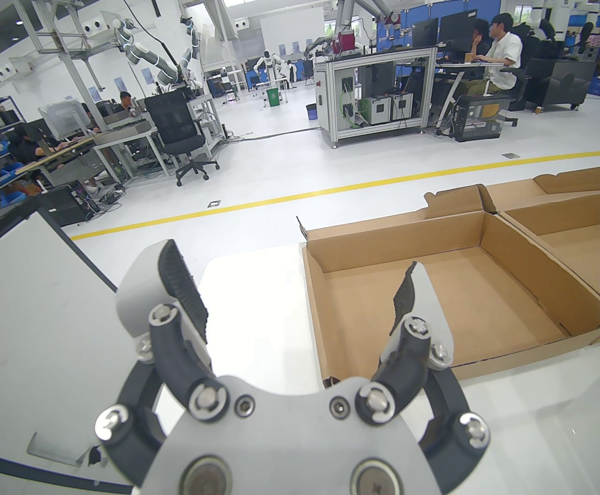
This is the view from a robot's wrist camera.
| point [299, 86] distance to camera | 595 cm |
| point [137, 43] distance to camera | 254 cm |
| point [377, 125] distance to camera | 297 cm |
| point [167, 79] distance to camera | 303 cm |
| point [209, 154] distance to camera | 348 cm |
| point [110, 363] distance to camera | 47 cm |
